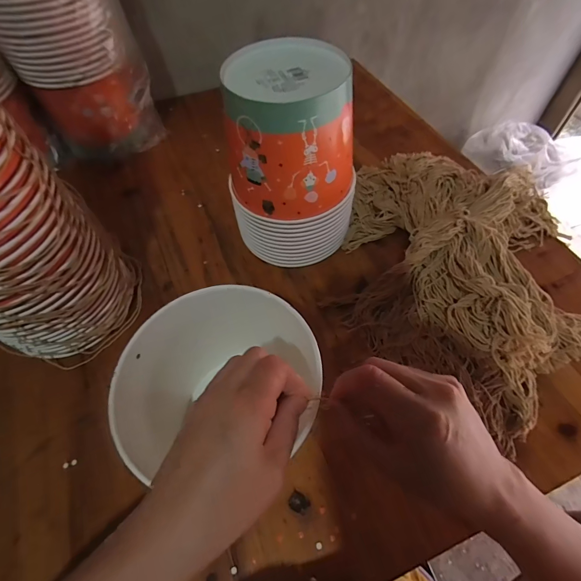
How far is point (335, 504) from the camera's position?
334 millimetres

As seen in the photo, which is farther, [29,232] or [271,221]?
[271,221]

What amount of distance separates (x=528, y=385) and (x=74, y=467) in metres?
0.484

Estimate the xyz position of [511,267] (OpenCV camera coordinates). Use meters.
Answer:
(0.256, -0.026, 0.392)

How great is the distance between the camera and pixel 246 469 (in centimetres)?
18.5

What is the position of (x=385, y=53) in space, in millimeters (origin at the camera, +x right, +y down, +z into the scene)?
(232, -580, 828)

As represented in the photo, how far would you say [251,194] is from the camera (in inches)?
15.56

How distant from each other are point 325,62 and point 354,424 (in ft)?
1.146

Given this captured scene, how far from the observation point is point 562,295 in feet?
1.427

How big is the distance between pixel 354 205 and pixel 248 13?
1.598 feet

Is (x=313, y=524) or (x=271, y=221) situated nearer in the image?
(x=313, y=524)

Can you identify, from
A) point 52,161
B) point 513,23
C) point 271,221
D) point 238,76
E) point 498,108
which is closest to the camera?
point 238,76

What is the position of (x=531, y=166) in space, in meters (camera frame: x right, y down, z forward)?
(0.696, -0.359, 0.978)

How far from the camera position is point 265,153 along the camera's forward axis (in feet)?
1.131

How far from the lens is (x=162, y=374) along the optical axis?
0.314m

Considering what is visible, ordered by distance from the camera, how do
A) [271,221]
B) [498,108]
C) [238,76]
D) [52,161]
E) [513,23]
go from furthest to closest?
1. [498,108]
2. [513,23]
3. [52,161]
4. [271,221]
5. [238,76]

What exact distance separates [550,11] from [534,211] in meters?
0.860

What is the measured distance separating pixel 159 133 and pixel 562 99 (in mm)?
1380

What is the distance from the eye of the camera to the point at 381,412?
8.33 inches

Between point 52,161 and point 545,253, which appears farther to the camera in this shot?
point 52,161

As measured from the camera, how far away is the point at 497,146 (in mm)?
971

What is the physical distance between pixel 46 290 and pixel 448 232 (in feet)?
1.443

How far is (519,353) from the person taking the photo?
1.107 ft
